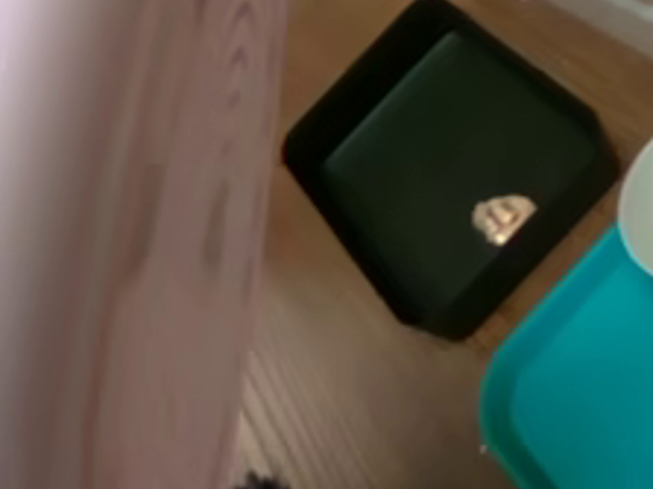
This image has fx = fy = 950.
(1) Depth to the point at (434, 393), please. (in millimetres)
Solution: 630
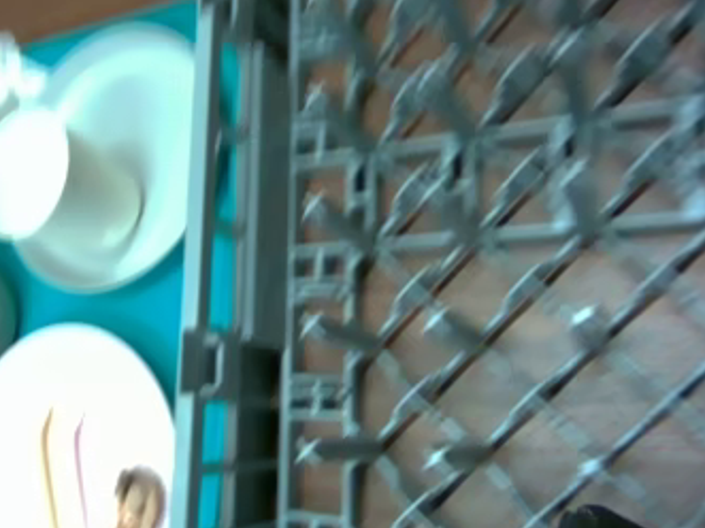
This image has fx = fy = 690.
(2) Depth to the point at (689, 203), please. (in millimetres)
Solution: 333
